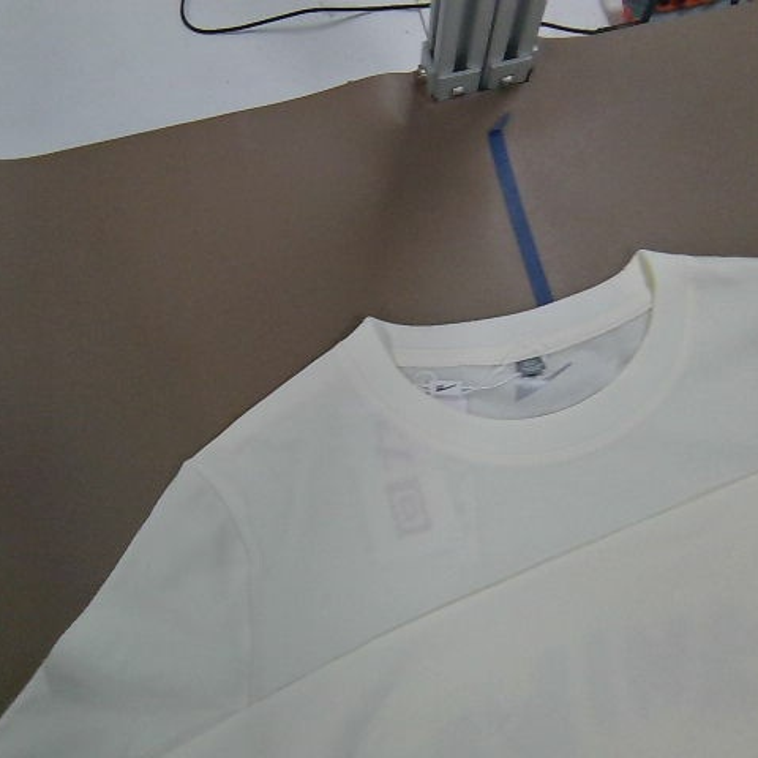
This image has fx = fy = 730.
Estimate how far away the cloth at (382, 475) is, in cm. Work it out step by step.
Physical size ≈ 15.4 cm
Edge pixels: (325, 354), (443, 605)
Size in the image = √((443 − 325)² + (605 − 354)²) = 277 px
Depth = focal length × physical size / size in the image = 730 × 15.4 / 277 = 40.6 cm
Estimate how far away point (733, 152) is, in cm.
45.3
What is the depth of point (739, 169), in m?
0.449
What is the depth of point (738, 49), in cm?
47.6
